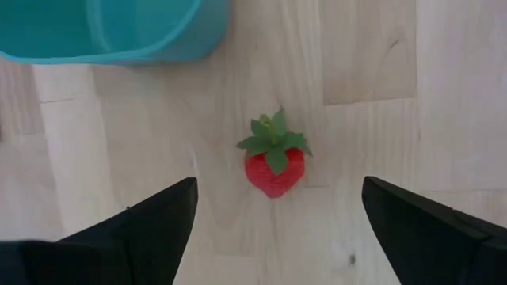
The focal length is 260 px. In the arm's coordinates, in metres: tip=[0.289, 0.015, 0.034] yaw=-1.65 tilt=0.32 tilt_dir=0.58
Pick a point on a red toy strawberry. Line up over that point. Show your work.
Red toy strawberry: at (272, 165)
Spot straight below the gripper: (282, 180)
Gap right in the picture ≈ -0.004 m
Gap up in the picture ≈ 0.007 m
Picture right, in the arm's axes = (cos(yaw), sin(yaw)) = (cos(-1.65), sin(-1.65)) = (-0.079, -0.997)
Picture up, in the arm's axes = (-sin(yaw), cos(yaw)) = (0.997, -0.079)
Move = gap right · picture right + gap up · picture up = -0.004 · (-0.079, -0.997) + 0.007 · (0.997, -0.079) = (0.007, 0.003) m
Target = tip + move = (0.289, 0.015) + (0.007, 0.003) = (0.296, 0.018) m
Length of the move = √(0.007² + 0.003²) = 0.008 m
Lined up before the move (within 0.02 m)? 0.008 < 0.02, so yes
